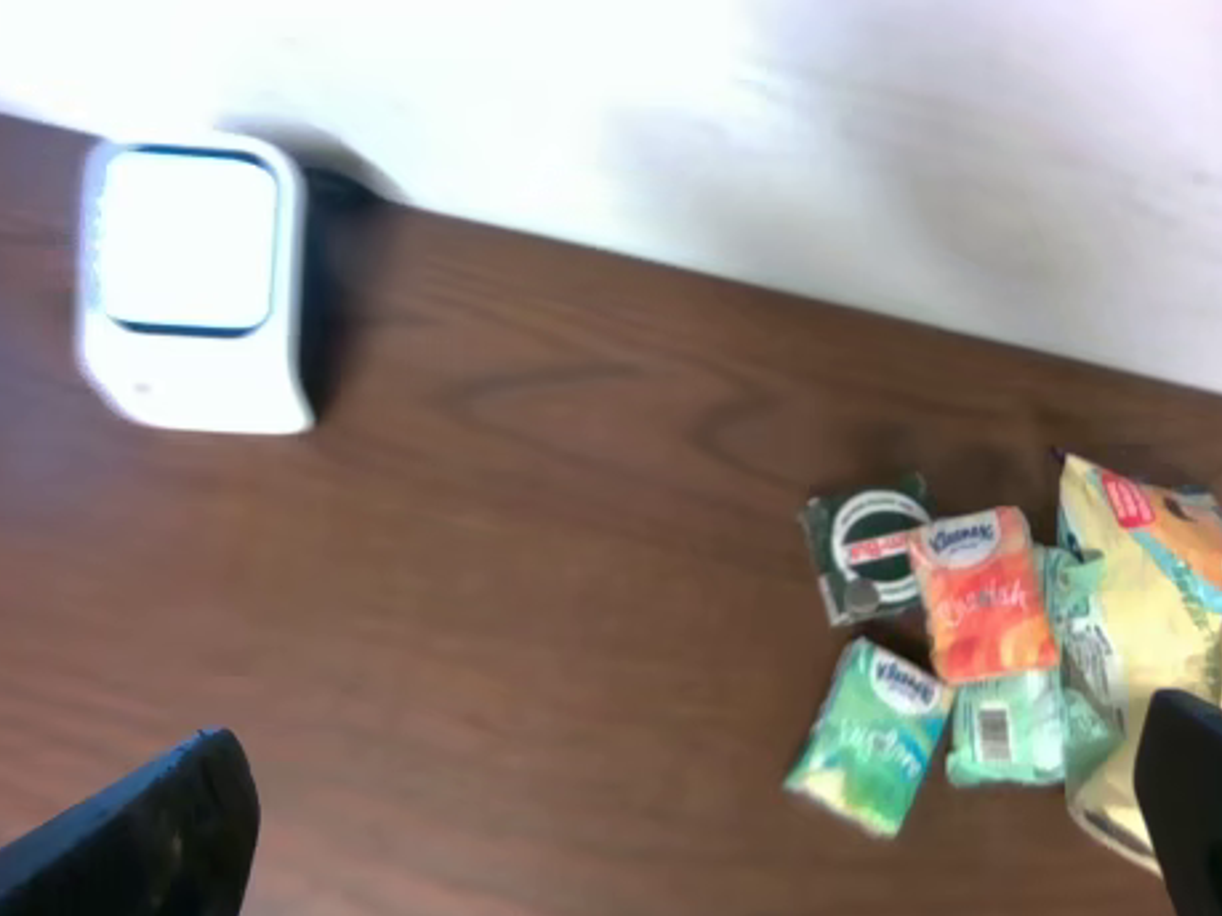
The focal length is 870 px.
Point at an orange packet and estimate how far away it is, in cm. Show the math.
Position in the image: (967, 552)
Edge pixels: (963, 517), (1000, 675)
Apparent size = sqrt((1000 - 963)^2 + (675 - 517)^2) = 162 px
Actual size ≈ 7.2 cm
Depth = focal length * actual size / apparent size = 870 * 7.2 / 162 = 38.7 cm
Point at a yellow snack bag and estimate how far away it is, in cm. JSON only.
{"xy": [1170, 629], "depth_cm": 39.4}
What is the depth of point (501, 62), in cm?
36.1
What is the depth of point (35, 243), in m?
0.461
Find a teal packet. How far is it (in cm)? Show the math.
Position in the image: (879, 725)
Edge pixels: (839, 813), (907, 662)
Apparent size = sqrt((907 - 839)^2 + (813 - 662)^2) = 166 px
Actual size ≈ 7.5 cm
Depth = focal length * actual size / apparent size = 870 * 7.5 / 166 = 39.3 cm
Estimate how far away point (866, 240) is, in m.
0.431
